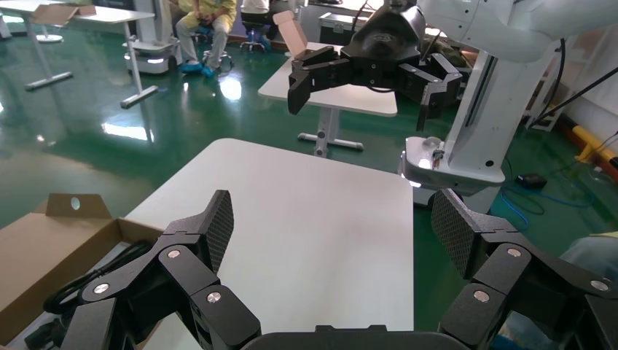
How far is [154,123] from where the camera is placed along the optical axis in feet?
8.912

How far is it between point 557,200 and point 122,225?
288.1 centimetres

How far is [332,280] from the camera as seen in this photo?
0.570 meters

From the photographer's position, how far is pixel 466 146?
1.769 metres

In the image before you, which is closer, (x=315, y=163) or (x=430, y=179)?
(x=315, y=163)

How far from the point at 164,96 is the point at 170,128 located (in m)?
0.770

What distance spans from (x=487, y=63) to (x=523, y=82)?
19.3 centimetres

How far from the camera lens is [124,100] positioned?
2.956 meters

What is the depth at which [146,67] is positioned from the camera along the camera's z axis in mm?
3643

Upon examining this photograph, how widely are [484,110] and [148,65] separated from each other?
3.539 metres

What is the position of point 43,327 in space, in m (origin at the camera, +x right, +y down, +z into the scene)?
(-0.375, 0.210, 0.443)

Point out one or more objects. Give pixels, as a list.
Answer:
- cable (95, 273)

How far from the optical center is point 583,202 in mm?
2398

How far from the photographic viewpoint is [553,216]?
7.298 ft

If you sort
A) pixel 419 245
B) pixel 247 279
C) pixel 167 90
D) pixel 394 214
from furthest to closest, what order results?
pixel 167 90 → pixel 419 245 → pixel 394 214 → pixel 247 279

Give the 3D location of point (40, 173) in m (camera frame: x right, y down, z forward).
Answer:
(-1.742, -0.033, 2.029)

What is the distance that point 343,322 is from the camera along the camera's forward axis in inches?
19.84

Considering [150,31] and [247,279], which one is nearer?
[247,279]
